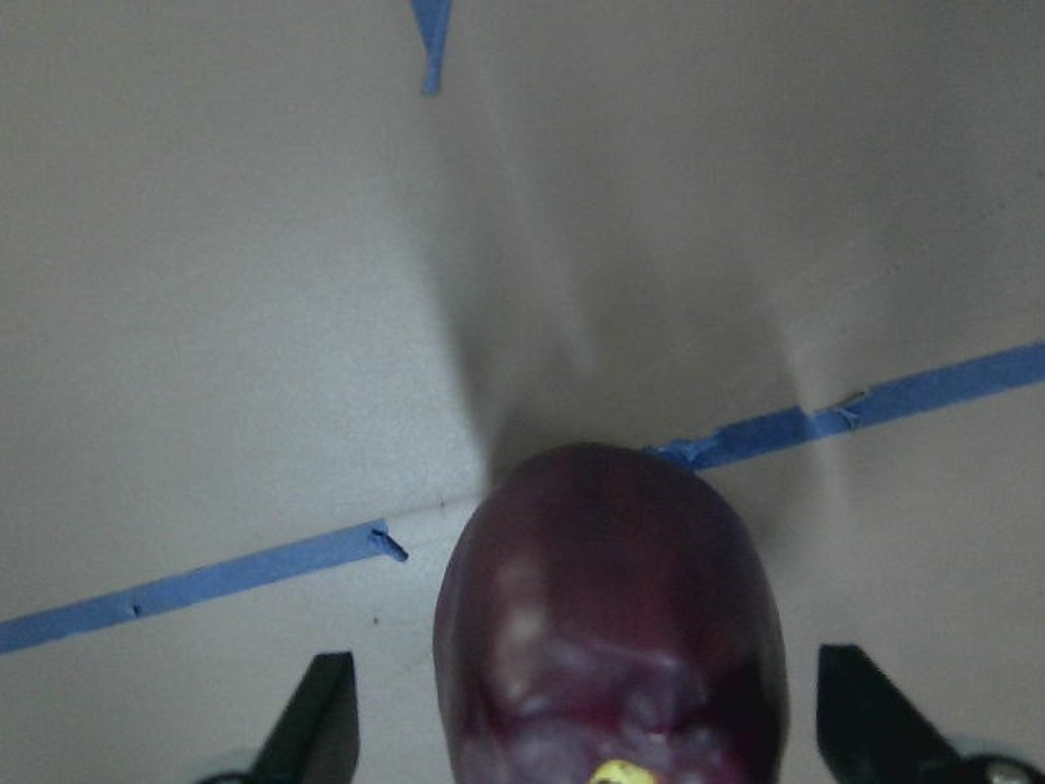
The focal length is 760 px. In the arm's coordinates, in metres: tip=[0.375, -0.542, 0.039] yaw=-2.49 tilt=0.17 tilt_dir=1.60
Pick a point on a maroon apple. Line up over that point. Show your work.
Maroon apple: at (608, 644)
Spot straight below the gripper: (586, 570)
Error right in the image: about 0.006 m
Error up in the image: about 0.022 m (measured parallel to the ground, though from here the point appears below the landing spot)
Image right, in the arm's axes = (cos(yaw), sin(yaw)) = (cos(-2.49), sin(-2.49)) = (-0.795, -0.606)
Image up, in the arm's axes = (-sin(yaw), cos(yaw)) = (0.606, -0.795)
Move = error right * image right + error up * image up = 0.006 * (-0.795, -0.606) + 0.022 * (0.606, -0.795) = (0.009, -0.021) m
Target = tip + move = (0.375, -0.542) + (0.009, -0.021) = (0.384, -0.563) m
Length of the move = sqrt(0.009^2 + (-0.021)^2) = 0.023 m
Lined up before the move (within 0.02 m)? 0.023 >= 0.02, so no
